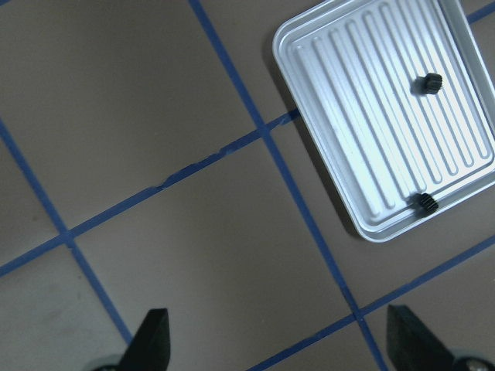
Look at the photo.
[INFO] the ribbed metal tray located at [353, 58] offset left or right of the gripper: 10 centimetres to the right.
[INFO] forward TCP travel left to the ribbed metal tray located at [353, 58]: 25 centimetres.
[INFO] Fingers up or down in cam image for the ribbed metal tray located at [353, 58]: Up.
